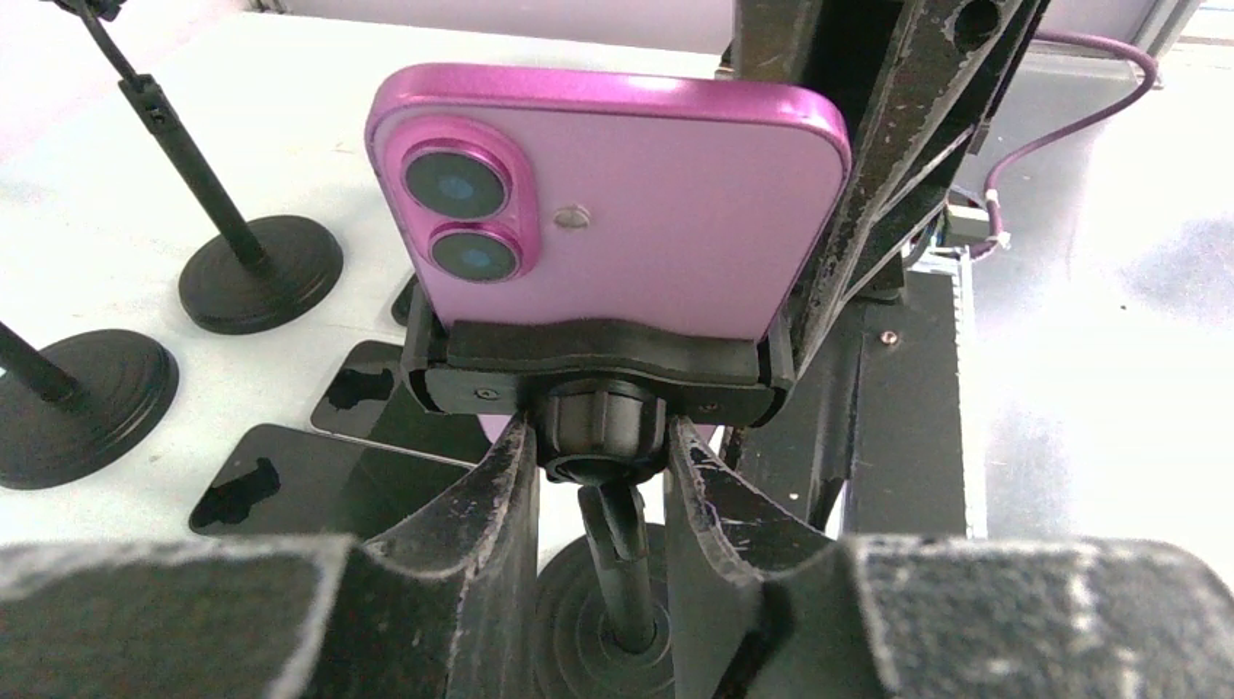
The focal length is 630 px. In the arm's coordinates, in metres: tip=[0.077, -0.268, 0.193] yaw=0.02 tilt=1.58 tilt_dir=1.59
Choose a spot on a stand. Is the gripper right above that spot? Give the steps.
Stand: at (88, 393)
Where the gripper would land: (611, 425)
Gap right in the picture ≈ -0.335 m
Gap up in the picture ≈ 0.147 m
Picture right, in the arm's axes = (cos(yaw), sin(yaw)) = (cos(0.02), sin(0.02)) = (1.000, 0.020)
Picture up, in the arm's axes = (-sin(yaw), cos(yaw)) = (-0.020, 1.000)
Move = gap right × picture right + gap up × picture up = -0.335 × (1.000, 0.020) + 0.147 × (-0.020, 1.000) = (-0.338, 0.140) m
Target = tip + move = (0.077, -0.268) + (-0.338, 0.140) = (-0.261, -0.128) m
Distance to move = √((-0.338)² + 0.140²) = 0.366 m
Lined up (within 0.02 m)? 0.366 ≥ 0.02, so no
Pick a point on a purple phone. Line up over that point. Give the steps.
Purple phone: at (601, 195)
Where the gripper would land: (611, 425)
Gap right in the picture ≈ 0.002 m
Gap up in the picture ≈ -0.005 m (measured in the arm's xy plane; from this camera angle, the point appears above the landing spot)
Picture right, in the arm's axes = (cos(yaw), sin(yaw)) = (cos(0.02), sin(0.02)) = (1.000, 0.020)
Picture up, in the arm's axes = (-sin(yaw), cos(yaw)) = (-0.020, 1.000)
Move = gap right × picture right + gap up × picture up = 0.002 × (1.000, 0.020) + (-0.005) × (-0.020, 1.000) = (0.002, -0.005) m
Target = tip + move = (0.077, -0.268) + (0.002, -0.005) = (0.079, -0.273) m
Distance to move = √(0.002² + (-0.005)²) = 0.005 m
Lined up before the move (within 0.02 m)? 0.005 < 0.02, so yes
